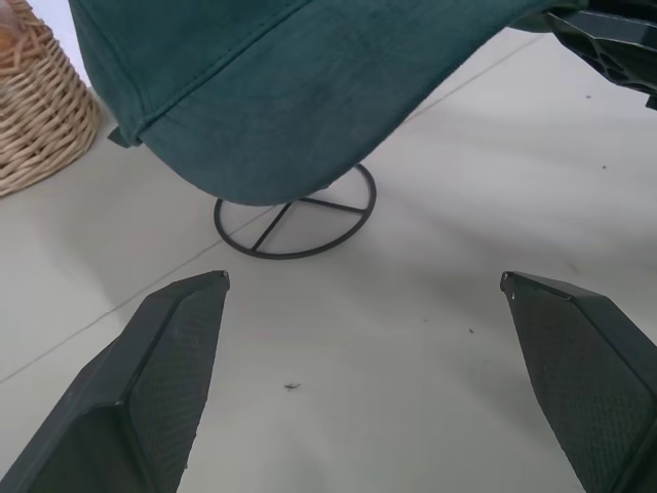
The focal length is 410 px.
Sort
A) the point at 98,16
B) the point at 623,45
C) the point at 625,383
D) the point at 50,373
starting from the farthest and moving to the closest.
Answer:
the point at 50,373
the point at 98,16
the point at 623,45
the point at 625,383

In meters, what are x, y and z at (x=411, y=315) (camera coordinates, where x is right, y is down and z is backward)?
(0.046, 0.037, -0.224)

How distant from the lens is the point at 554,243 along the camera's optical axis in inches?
9.68

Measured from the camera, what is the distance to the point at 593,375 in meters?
0.069

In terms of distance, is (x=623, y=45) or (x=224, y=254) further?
(x=224, y=254)

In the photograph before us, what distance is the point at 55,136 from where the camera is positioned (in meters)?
0.365

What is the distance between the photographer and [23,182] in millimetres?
361

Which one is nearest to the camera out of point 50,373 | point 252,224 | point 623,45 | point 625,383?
point 625,383

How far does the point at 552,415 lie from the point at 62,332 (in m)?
0.274

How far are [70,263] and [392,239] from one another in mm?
233

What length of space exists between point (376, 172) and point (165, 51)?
0.189 m

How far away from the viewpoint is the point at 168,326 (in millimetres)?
69

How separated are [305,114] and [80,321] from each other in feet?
0.719

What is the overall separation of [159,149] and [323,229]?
13.7 centimetres

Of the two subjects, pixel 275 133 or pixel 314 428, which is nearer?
pixel 275 133

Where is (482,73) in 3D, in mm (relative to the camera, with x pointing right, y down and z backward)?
(155, -176, -401)

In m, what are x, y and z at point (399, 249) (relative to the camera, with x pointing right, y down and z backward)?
(0.046, 0.000, -0.261)

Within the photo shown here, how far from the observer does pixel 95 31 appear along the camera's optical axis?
169 mm

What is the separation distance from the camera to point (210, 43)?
15.3 cm

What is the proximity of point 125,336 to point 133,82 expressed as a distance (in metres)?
0.142

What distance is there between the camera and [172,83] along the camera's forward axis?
0.162 meters

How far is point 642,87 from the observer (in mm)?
139

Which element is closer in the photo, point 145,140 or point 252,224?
point 145,140
